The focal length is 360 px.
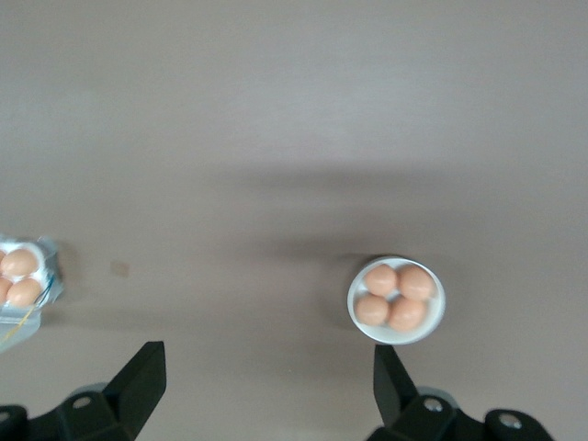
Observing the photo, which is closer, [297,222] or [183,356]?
[297,222]

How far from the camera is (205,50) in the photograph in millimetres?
454

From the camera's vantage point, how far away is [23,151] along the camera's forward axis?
0.511 meters

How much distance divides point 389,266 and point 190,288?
292 millimetres

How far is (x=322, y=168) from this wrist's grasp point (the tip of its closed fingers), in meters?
0.339

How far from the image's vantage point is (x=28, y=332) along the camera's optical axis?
56.8 centimetres

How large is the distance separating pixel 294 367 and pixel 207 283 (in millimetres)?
186

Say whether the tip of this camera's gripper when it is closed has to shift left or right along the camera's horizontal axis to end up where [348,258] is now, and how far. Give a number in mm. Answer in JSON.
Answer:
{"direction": "right", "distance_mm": 84}

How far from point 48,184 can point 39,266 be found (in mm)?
122

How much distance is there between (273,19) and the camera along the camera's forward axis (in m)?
0.439

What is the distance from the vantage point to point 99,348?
0.573m

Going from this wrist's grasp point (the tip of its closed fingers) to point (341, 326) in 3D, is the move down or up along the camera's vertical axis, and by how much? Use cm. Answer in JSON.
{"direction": "down", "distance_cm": 9.4}

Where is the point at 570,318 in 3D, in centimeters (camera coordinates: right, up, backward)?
(37.8, -13.3, -48.6)

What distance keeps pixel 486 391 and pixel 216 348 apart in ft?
1.352

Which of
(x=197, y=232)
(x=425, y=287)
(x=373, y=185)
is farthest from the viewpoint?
(x=197, y=232)

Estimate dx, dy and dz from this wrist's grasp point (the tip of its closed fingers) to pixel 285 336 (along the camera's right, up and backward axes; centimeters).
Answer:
(-0.6, -11.3, -37.1)

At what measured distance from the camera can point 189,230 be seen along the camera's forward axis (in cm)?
51.2

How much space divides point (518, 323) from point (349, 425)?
29.8cm

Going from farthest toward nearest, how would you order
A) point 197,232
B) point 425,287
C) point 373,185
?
point 197,232 → point 373,185 → point 425,287

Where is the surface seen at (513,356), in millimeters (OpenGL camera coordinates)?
(312, -193, -506)

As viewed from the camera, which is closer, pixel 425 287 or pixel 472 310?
pixel 425 287

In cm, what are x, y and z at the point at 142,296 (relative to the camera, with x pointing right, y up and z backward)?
(-23.6, -11.4, -54.5)

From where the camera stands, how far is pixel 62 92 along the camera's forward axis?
485 millimetres

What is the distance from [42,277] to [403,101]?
56.7 centimetres

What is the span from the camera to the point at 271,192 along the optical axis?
1.600 ft

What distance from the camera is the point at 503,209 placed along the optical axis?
462 mm
